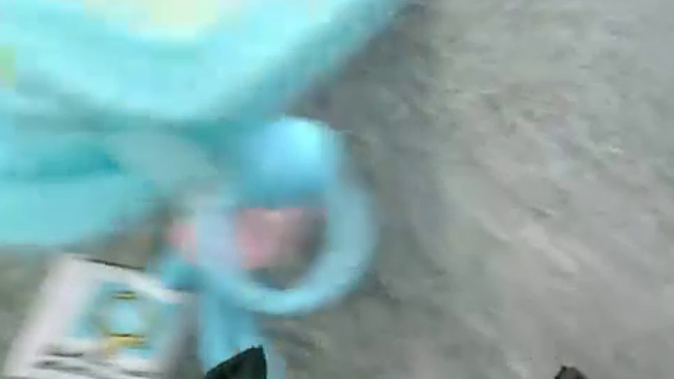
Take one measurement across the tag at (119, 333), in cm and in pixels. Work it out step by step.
True size ~ 4.0 cm
Opposite edges: (32, 314), (181, 347)
Size in the image = sqrt((181 - 32)**2 + (347 - 314)**2) = 153 px
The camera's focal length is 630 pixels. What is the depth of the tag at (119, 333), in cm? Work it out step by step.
Distance = focal length * true size / size in the image = 630 * 4.0 / 153 = 16.5 cm
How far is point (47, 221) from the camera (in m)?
0.18
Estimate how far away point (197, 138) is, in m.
0.19
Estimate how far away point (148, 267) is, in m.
0.18
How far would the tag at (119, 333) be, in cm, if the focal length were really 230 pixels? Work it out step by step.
Distance = focal length * true size / size in the image = 230 * 4.0 / 153 = 6.0 cm
